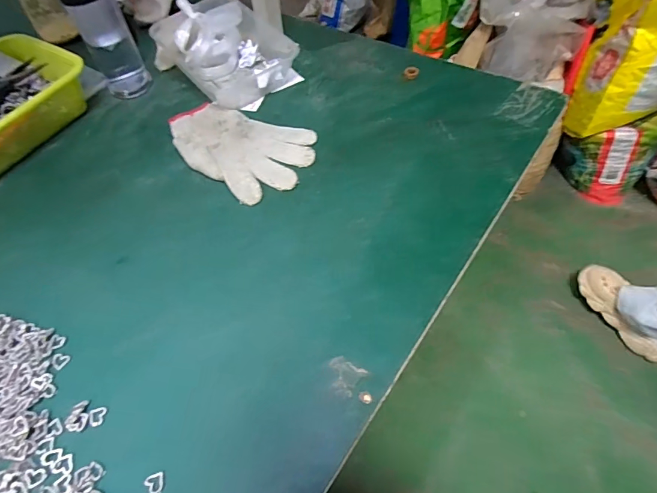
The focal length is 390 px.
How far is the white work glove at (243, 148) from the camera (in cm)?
51.3
